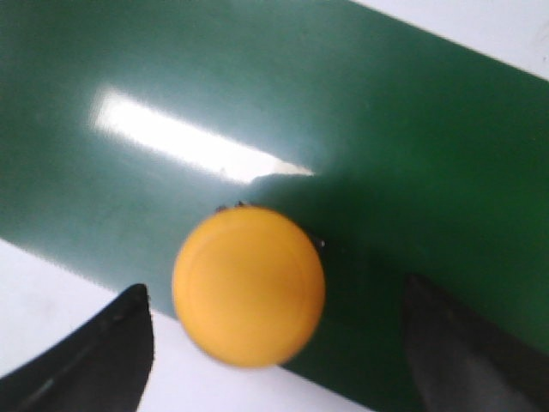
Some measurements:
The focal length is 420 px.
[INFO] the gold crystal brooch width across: Not in view
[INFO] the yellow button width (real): 4.4 cm
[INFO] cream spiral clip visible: No
